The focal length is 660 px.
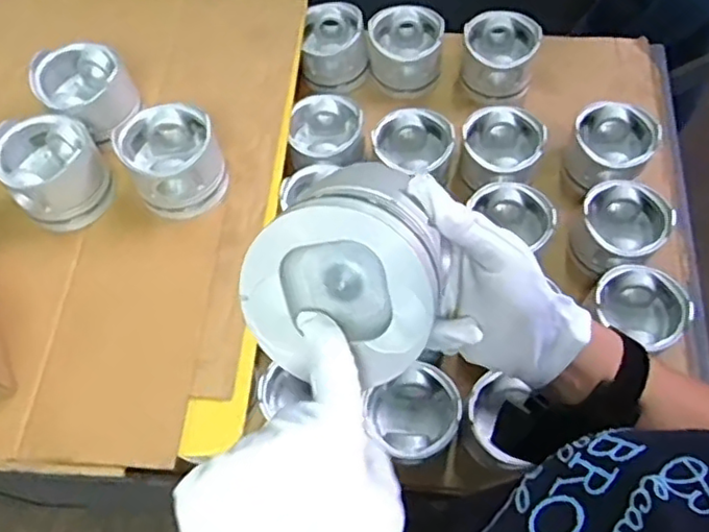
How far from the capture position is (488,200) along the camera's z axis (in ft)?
2.641

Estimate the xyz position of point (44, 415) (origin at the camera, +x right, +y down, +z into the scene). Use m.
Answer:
(-0.308, 0.149, 0.666)

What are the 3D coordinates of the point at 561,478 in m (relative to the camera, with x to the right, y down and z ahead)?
(0.099, 0.102, 0.312)

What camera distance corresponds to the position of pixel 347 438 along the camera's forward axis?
30.4cm

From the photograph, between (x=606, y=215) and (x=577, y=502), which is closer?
(x=577, y=502)

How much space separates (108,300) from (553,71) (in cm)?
67.1

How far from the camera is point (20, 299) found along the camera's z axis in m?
0.729

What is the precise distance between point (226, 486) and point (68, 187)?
0.530 meters

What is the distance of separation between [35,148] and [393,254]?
596 mm

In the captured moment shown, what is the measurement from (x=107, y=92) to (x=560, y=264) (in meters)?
0.581

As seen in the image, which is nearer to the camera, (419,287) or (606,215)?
(419,287)

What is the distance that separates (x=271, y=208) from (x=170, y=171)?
0.123 meters

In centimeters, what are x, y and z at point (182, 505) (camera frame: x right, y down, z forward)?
(-7.6, 10.6, 29.5)

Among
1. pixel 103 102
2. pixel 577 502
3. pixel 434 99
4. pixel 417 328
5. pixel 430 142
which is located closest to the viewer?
pixel 577 502

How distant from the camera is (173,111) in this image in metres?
0.736

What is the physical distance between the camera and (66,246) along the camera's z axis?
75.9cm

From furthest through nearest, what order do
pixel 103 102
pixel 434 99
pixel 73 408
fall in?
pixel 434 99 → pixel 103 102 → pixel 73 408

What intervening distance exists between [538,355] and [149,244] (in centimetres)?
50.5

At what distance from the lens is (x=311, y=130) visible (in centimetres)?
89.2

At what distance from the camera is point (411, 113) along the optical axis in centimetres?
84.4

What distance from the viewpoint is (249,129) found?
0.818m

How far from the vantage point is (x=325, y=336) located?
341 mm
